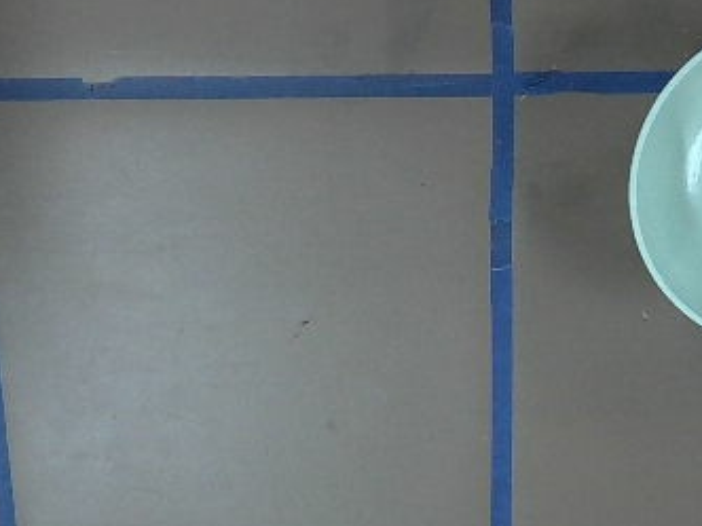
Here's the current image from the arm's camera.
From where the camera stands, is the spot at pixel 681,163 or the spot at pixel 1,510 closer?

the spot at pixel 681,163

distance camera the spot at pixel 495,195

about 45.3 centimetres

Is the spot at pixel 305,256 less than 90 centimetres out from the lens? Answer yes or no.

yes

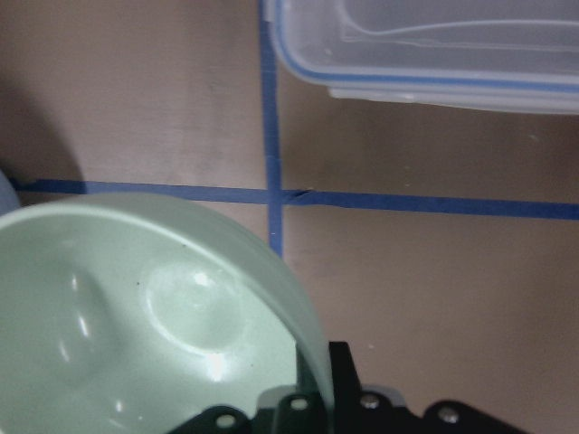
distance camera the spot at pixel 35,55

about 27.0 centimetres

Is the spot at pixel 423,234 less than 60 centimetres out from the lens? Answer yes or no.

yes

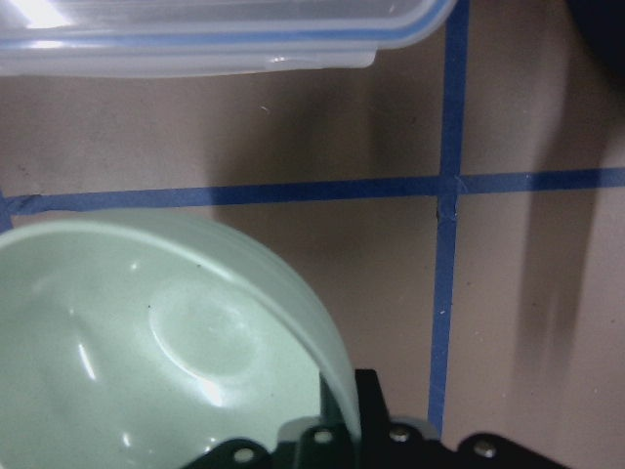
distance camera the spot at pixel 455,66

about 20.8 centimetres

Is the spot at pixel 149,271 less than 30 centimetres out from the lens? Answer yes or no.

yes

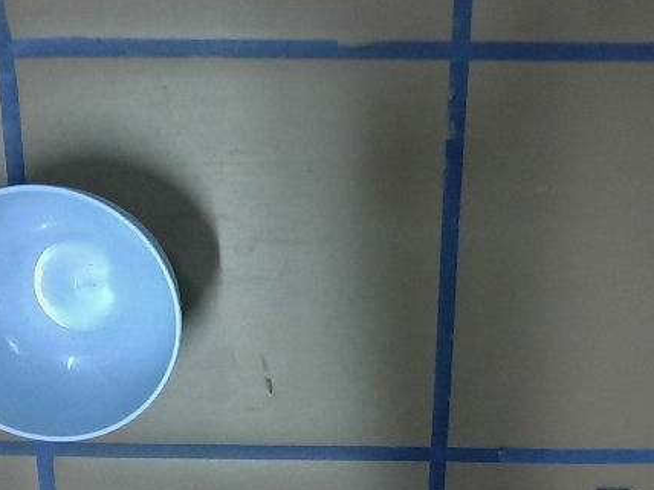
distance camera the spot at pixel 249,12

about 36.5 centimetres

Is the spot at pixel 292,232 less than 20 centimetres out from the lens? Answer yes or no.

no

